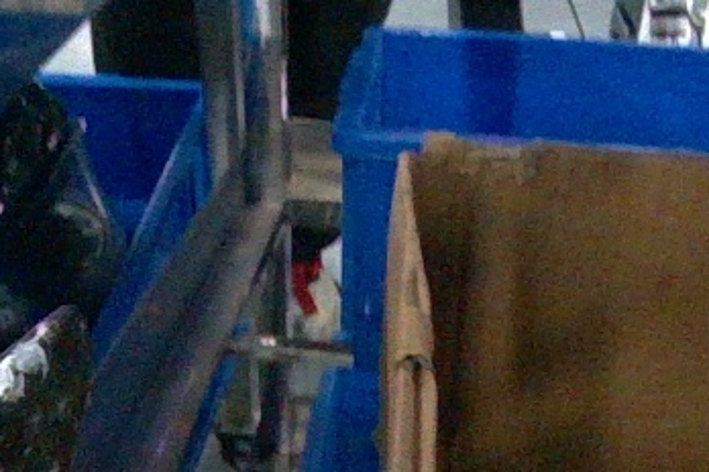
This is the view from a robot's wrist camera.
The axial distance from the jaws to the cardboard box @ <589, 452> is 8 in.
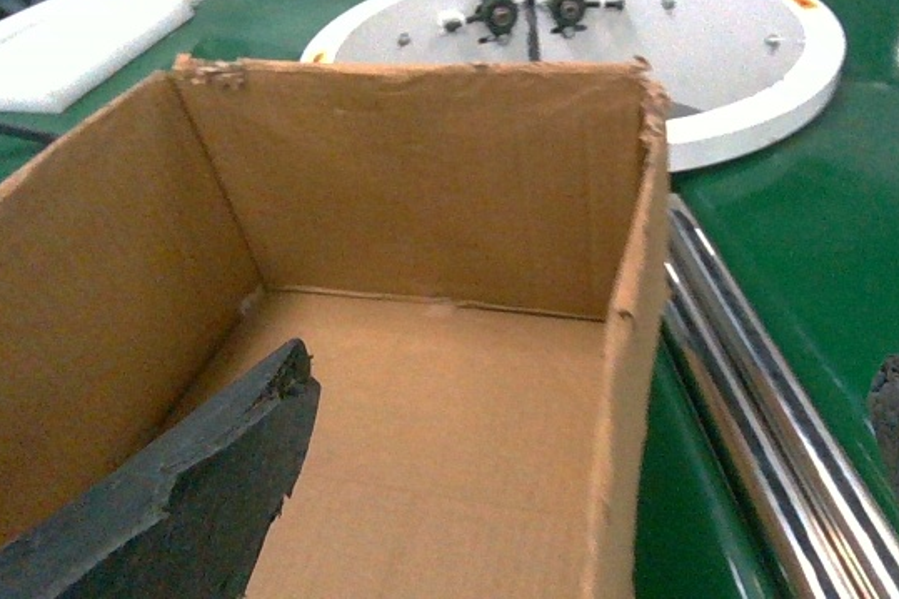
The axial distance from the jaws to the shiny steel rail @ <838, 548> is 6 in.
